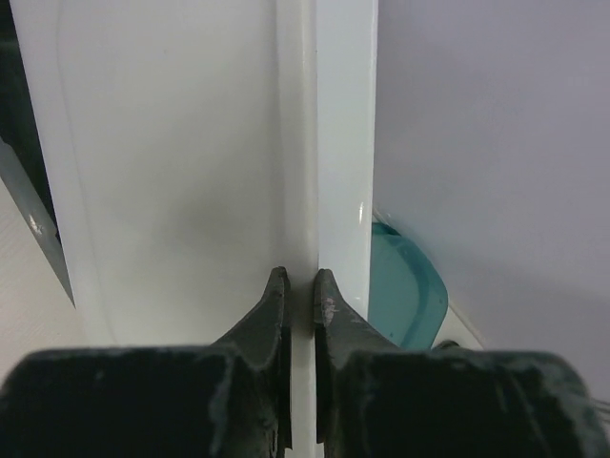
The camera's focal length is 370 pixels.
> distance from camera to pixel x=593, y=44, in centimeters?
About 32 cm.
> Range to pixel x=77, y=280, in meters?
It's 0.19 m away.
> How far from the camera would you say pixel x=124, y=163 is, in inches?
Approximately 7 in.
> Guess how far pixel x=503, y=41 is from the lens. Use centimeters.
The depth is 36 cm.
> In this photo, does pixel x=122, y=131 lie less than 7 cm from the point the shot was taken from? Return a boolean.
False
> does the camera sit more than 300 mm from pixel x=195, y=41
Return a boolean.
False
